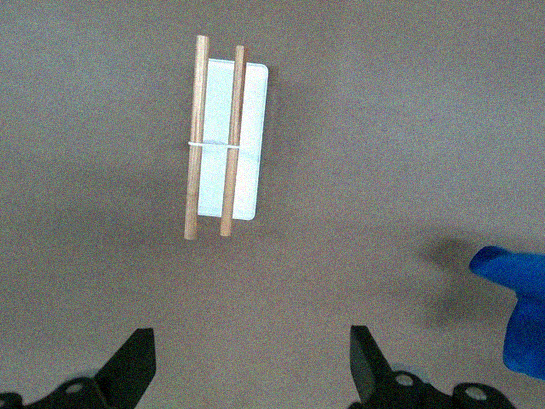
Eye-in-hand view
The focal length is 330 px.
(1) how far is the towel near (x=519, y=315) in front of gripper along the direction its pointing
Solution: about 22.6 cm
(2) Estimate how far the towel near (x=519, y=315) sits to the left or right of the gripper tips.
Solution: right 30.7 cm
